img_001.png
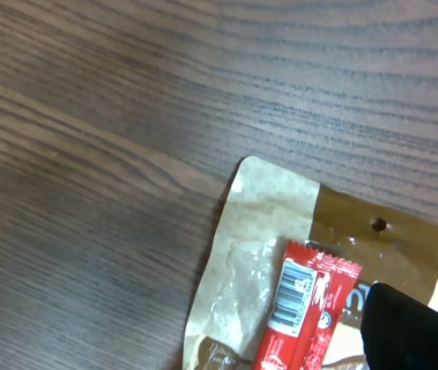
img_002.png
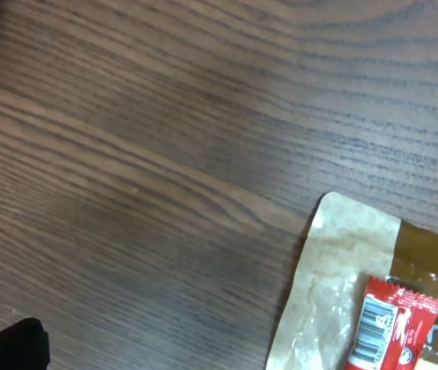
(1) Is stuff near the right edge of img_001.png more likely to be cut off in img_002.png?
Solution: Yes
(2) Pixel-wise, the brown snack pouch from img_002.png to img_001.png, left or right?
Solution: Left
